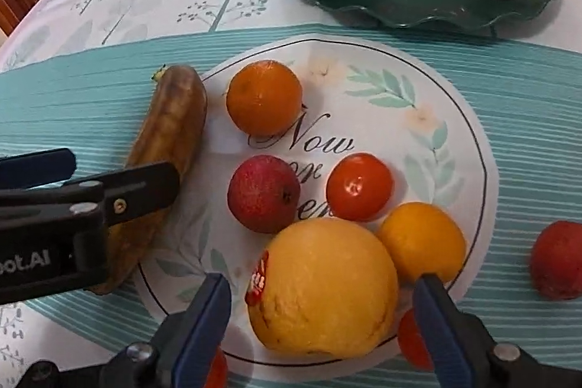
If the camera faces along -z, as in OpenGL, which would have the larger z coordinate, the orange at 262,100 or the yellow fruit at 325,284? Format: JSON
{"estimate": "the yellow fruit"}
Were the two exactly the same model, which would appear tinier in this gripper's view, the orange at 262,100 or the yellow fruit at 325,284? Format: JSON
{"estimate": "the orange"}
